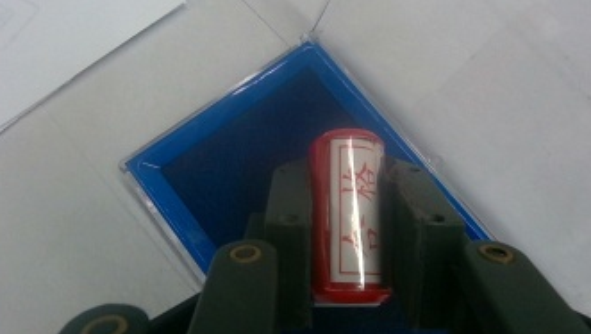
Input: Let me know the depth of the point at <70, 58>. (in cm)
Output: Roughly 15.8 cm from the viewpoint.
Input: Which one is farther, camera-wise: the point at <338, 293> or the point at <58, 211>?
Output: The point at <58, 211> sits farther back.
Input: What's the distance to the stamp seen at <345, 217> from the camera position (cm)?
Output: About 8.8 cm.
Input: Depth-wise, the point at <554, 225> or the point at <340, 245>: which comes first?
Output: That would be the point at <340, 245>.
Input: Estimate the real-world distance between the stamp seen at <345, 217> and the point at <70, 58>. (in cm)
Output: My estimate is 13.5 cm.
